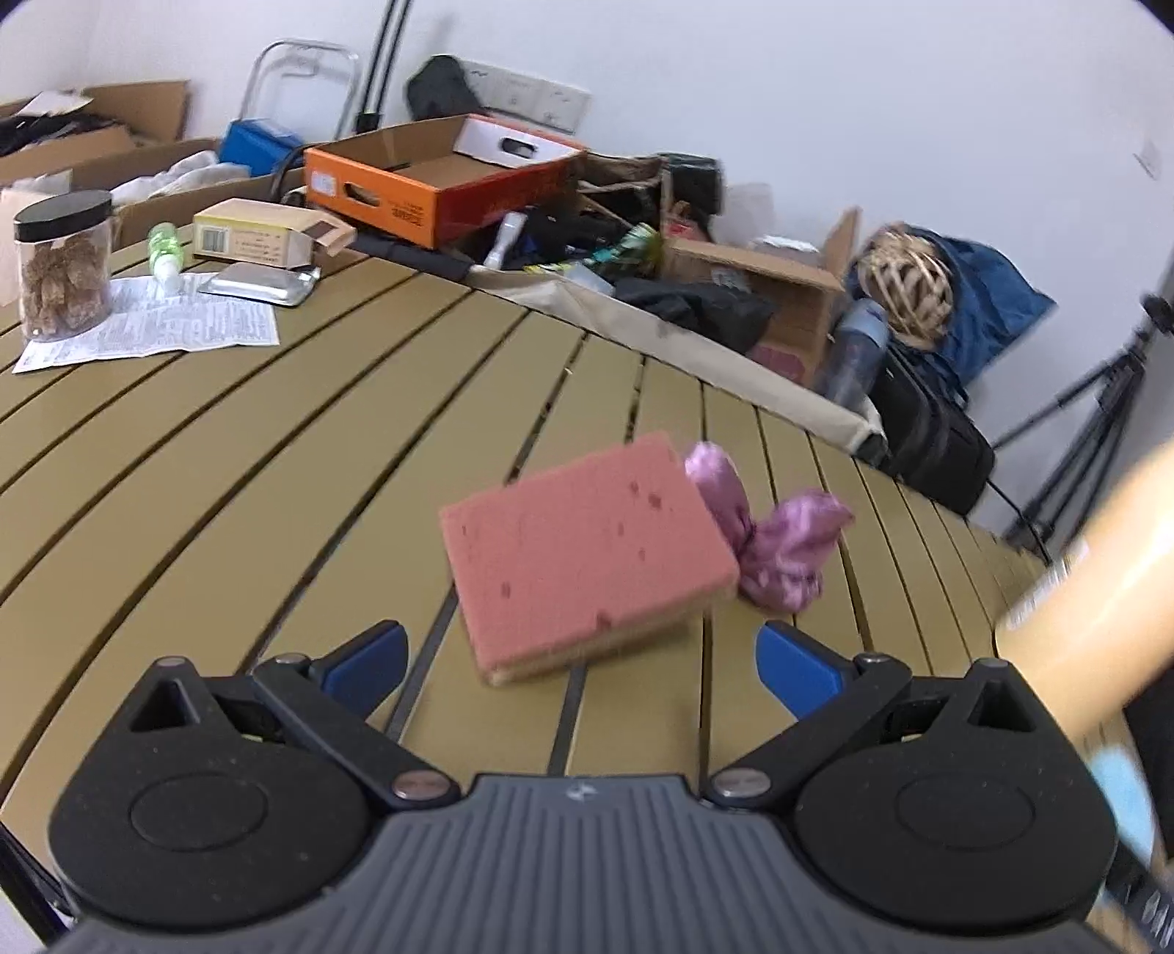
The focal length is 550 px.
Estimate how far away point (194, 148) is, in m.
0.79
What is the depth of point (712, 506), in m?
0.26
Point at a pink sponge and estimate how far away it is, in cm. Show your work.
Position in the image: (588, 551)
Edges: (458, 602), (710, 513)
Apparent span = sqrt((710 - 458)^2 + (602 - 513)^2) = 267 px
Physical span: about 10.1 cm
Distance from the camera = focal length * physical span / apparent span = 550 * 10.1 / 267 = 20.8 cm
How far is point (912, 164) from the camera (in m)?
0.77
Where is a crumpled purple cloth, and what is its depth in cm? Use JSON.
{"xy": [778, 544], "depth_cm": 26.6}
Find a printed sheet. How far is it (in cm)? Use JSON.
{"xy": [155, 323], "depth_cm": 29.4}
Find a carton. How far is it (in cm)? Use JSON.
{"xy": [265, 233], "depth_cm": 38.8}
